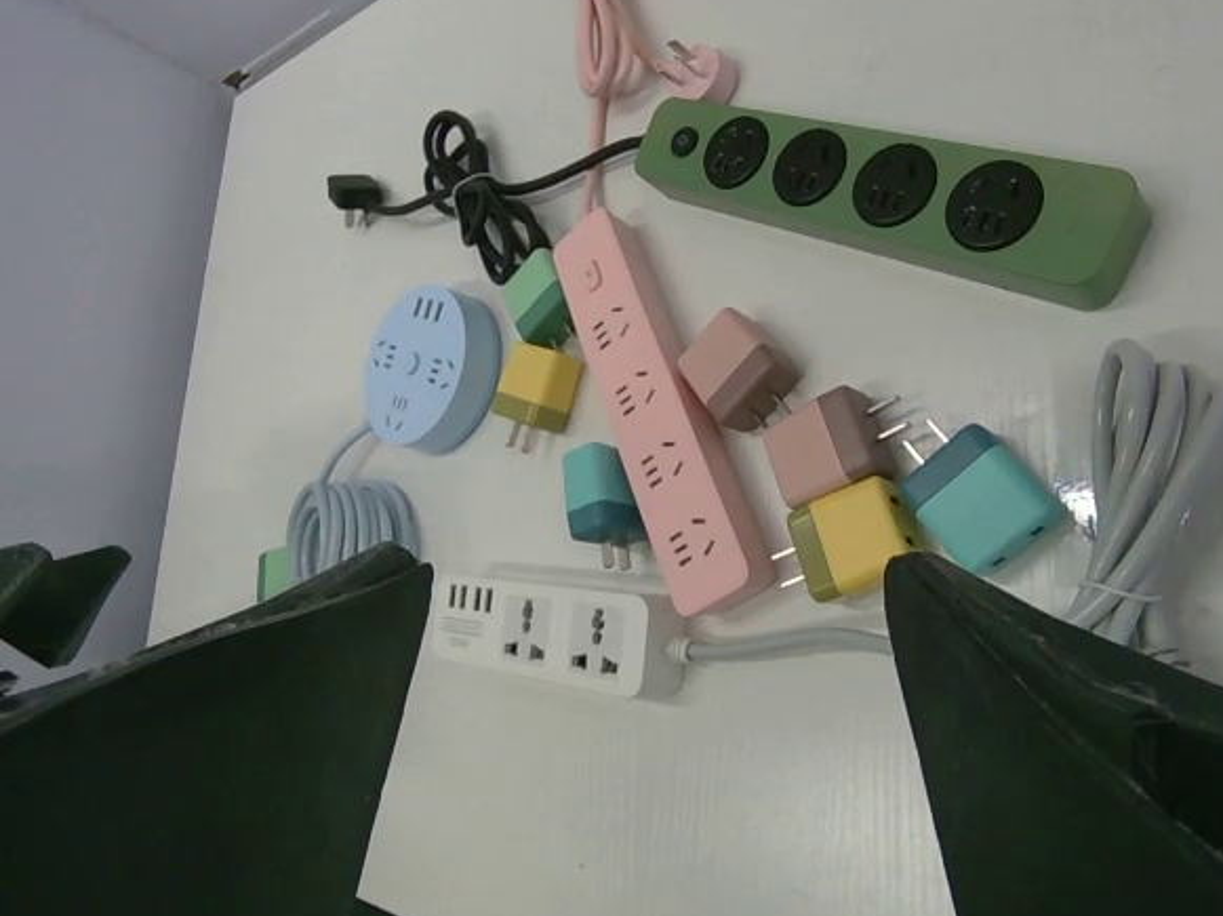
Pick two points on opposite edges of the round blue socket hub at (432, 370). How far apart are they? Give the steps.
Actual size ≈ 10.2 cm
Edges: (412, 448), (454, 291)
Size in pixels = √((454 - 412)² + (448 - 291)²) = 163 px
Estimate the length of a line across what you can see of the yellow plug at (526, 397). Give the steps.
Actual size ≈ 4.3 cm
Edges: (499, 389), (569, 410)
Size in pixels = √((569 - 499)² + (410 - 389)²) = 73 px
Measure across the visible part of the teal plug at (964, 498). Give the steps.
Actual size ≈ 4.1 cm
Edges: (931, 532), (1010, 453)
Size in pixels = √((1010 - 931)² + (532 - 453)²) = 112 px
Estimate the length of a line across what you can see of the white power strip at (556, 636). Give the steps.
Actual size ≈ 4.7 cm
Edges: (552, 681), (561, 587)
Size in pixels = √((561 - 552)² + (681 - 587)²) = 94 px
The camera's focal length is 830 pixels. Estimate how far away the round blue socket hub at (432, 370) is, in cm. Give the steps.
Distance = focal length · actual size / size in pixels = 830 · 10.2 / 163 = 51.9 cm
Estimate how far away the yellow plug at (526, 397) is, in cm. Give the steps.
Distance = focal length · actual size / size in pixels = 830 · 4.3 / 73 = 48.9 cm
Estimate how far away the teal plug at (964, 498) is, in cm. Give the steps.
Distance = focal length · actual size / size in pixels = 830 · 4.1 / 112 = 30.4 cm
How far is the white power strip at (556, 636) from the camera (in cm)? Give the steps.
Distance = focal length · actual size / size in pixels = 830 · 4.7 / 94 = 41.5 cm
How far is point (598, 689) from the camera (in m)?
0.39
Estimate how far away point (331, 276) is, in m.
0.68
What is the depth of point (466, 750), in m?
0.48
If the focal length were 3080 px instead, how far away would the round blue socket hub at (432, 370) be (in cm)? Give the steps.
Distance = focal length · actual size / size in pixels = 3080 · 10.2 / 163 = 192.7 cm
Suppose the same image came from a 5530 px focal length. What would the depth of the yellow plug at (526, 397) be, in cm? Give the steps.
Distance = focal length · actual size / size in pixels = 5530 · 4.3 / 73 = 325.7 cm
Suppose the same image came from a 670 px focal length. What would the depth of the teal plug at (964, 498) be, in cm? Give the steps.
Distance = focal length · actual size / size in pixels = 670 · 4.1 / 112 = 24.5 cm
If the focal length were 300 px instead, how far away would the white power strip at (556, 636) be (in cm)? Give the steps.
Distance = focal length · actual size / size in pixels = 300 · 4.7 / 94 = 15.0 cm
